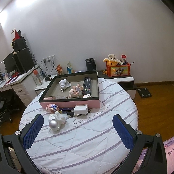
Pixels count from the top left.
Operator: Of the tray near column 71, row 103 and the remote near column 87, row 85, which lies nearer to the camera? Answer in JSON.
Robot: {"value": "tray"}
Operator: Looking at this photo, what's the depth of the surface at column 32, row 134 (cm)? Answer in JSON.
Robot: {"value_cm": 6.4}
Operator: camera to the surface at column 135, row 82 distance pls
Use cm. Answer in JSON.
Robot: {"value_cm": 141.4}
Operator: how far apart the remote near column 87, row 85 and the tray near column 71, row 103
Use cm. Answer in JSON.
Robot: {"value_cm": 15.0}
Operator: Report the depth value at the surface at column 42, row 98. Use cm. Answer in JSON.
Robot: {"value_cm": 37.1}
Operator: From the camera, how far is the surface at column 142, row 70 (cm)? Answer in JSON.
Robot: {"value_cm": 126.0}
